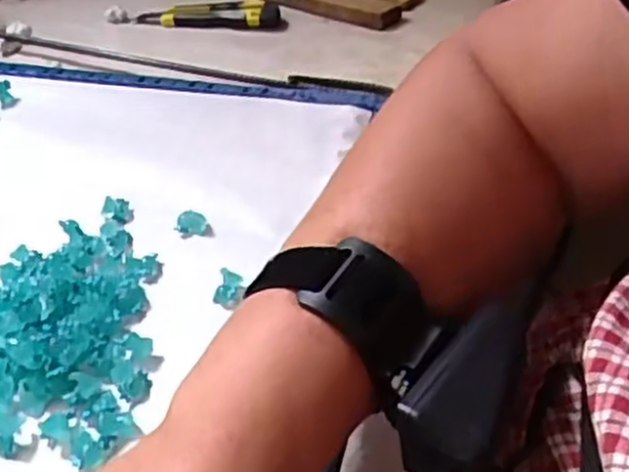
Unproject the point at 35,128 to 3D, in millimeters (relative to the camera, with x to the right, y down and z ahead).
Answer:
(-229, -88, 607)

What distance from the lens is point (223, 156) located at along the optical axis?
541mm

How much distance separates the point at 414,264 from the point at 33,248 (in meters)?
0.295

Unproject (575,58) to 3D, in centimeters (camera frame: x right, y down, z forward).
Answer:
(9.7, -6.7, 28.4)

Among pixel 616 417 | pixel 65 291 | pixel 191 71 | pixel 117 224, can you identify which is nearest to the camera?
pixel 616 417

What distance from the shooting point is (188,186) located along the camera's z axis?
518 mm

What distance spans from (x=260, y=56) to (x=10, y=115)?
262 mm

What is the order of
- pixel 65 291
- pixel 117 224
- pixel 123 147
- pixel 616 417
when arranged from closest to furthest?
pixel 616 417 < pixel 65 291 < pixel 117 224 < pixel 123 147

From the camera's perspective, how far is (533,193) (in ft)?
1.099

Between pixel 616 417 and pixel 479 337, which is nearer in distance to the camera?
pixel 616 417

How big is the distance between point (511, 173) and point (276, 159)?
234 millimetres

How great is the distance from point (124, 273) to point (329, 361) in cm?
21.8

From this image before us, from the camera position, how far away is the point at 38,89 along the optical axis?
0.632 m

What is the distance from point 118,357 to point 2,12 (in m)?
0.639

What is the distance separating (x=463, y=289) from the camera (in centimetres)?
31.7

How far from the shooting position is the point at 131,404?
1.295ft

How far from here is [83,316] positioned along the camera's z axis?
42.1cm

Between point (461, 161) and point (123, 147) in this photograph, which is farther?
point (123, 147)

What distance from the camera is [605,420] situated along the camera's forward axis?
246 millimetres

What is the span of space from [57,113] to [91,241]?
7.40 inches

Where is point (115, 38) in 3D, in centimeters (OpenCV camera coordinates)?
(-23.1, -22.9, 85.4)

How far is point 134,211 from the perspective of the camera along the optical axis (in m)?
0.510

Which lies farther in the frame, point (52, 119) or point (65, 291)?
point (52, 119)
